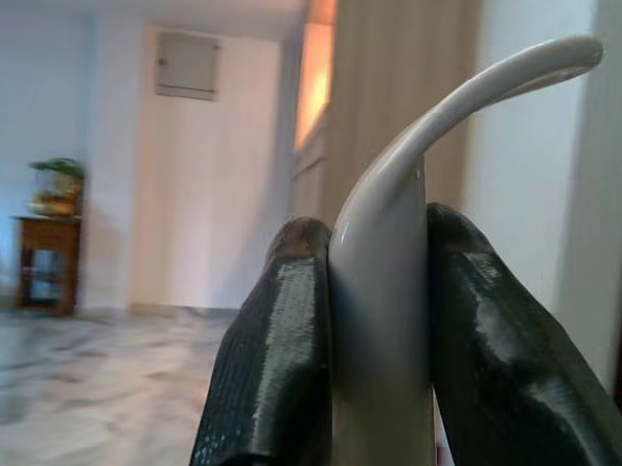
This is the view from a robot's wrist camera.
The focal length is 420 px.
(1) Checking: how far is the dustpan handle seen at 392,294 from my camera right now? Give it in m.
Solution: The camera is 0.075 metres from the dustpan handle seen at 392,294.
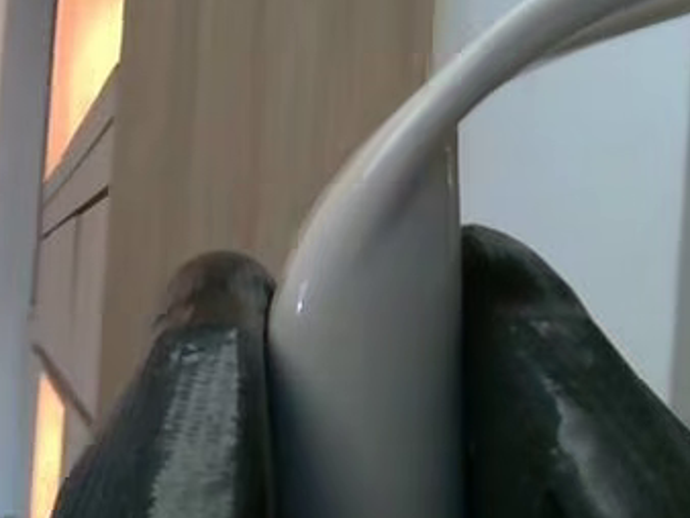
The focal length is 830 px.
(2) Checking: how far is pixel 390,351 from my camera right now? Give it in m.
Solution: The camera is 0.076 metres from pixel 390,351.
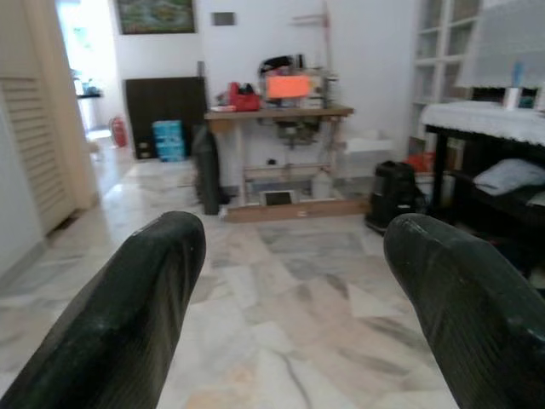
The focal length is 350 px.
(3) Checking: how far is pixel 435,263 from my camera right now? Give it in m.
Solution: The camera is 0.079 metres from pixel 435,263.
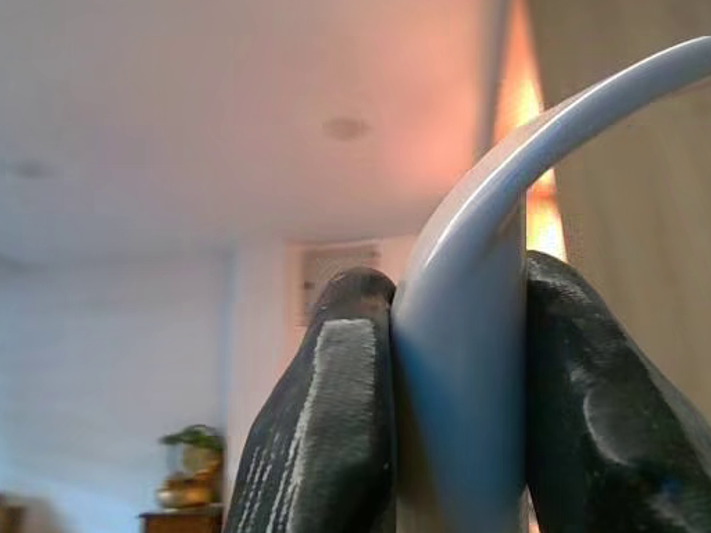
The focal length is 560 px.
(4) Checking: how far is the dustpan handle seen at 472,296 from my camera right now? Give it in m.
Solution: The camera is 0.073 metres from the dustpan handle seen at 472,296.
